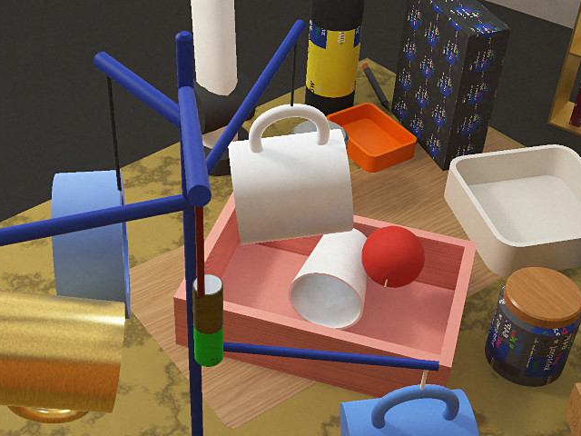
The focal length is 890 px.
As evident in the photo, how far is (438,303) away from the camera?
107.1cm

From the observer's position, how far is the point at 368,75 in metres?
1.455

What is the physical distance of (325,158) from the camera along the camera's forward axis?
0.685 metres

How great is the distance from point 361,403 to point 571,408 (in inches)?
13.70

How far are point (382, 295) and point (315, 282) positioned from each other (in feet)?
0.278

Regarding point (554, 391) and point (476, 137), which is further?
point (476, 137)

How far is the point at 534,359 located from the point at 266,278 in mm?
328

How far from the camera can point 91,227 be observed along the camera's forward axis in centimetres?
54.5

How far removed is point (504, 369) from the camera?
97.8 cm

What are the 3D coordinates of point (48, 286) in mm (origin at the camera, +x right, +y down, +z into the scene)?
(-290, 82, 1066)

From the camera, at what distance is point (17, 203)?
8.634ft

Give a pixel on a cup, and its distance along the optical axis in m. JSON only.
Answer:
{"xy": [328, 292], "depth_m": 1.063}

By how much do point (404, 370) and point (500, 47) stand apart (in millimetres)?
480

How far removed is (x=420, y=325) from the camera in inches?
41.04

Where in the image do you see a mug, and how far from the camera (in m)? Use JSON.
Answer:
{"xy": [48, 355], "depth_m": 0.548}

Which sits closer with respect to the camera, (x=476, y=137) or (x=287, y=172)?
(x=287, y=172)

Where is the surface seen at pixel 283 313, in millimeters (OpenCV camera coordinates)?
(-8, 112, 1046)

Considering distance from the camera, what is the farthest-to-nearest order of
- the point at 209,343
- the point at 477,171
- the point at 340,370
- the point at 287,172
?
the point at 477,171 > the point at 340,370 > the point at 287,172 > the point at 209,343

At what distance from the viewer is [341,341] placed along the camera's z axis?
0.924 metres
